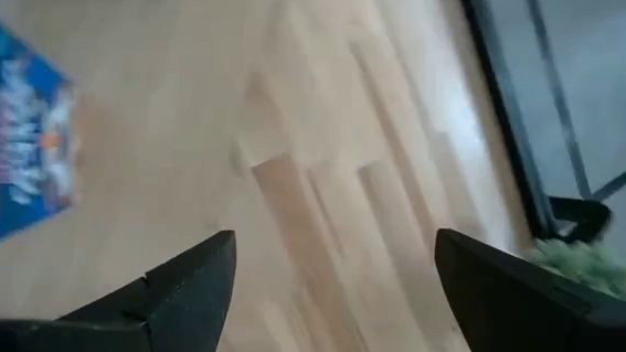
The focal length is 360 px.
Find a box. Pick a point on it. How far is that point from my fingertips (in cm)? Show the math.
Where the fingertips would meet: at (340, 243), depth ≈ 10.9 cm
Box: at (10, 99), depth ≈ 11.7 cm
Forward = object depth - fingertip depth = 11.7 - 10.9 = 0.8 cm
Right of the fingertips ≈ -10.8 cm
Down from the fingertips ≈ -4.6 cm
Total distance = √(forward² + right² + down²) = √(0.8² + (-10.8)² + (-4.6)²) = 11.8 cm
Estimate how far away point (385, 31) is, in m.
0.347
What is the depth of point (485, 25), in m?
0.373
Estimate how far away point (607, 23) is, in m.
1.684
